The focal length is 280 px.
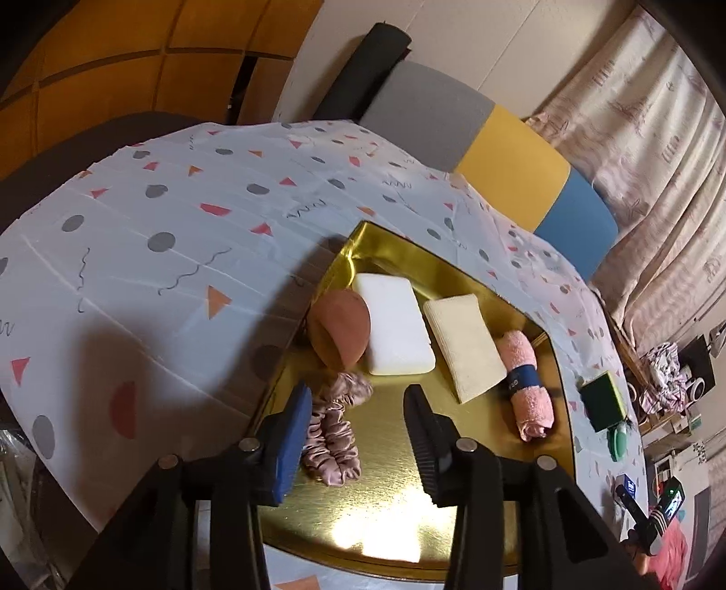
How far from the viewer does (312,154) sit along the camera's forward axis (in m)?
0.458

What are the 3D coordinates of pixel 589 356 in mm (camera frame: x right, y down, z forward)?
(530, 91, 469)

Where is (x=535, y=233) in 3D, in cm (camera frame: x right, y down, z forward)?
(67.9, -31.7, 87.3)

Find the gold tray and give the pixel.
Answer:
[477,277]

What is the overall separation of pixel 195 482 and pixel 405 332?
19.8cm

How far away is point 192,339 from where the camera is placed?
17.8 cm

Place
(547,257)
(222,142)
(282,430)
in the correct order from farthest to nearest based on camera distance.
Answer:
(547,257)
(222,142)
(282,430)

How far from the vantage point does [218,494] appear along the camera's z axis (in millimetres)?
54

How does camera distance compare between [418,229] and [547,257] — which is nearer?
[418,229]

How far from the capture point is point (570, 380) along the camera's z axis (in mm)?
384

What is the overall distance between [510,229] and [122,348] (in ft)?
3.252

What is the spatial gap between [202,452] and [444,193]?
653 millimetres

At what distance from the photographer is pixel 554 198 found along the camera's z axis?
785mm

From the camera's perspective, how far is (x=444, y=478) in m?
0.068

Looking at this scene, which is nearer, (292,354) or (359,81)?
(292,354)

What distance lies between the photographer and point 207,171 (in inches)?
12.16

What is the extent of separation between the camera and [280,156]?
408 millimetres

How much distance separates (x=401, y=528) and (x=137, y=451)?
179 mm
